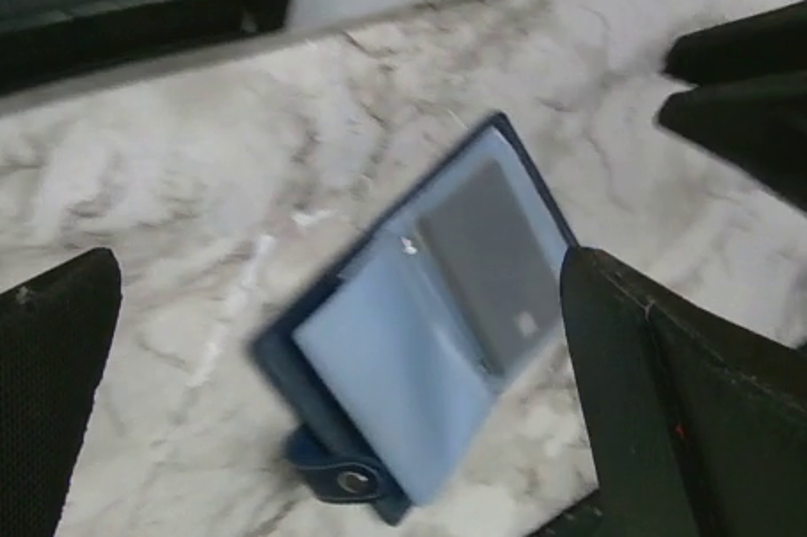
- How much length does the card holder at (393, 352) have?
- 7 in
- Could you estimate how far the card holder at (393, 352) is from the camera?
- 12 in
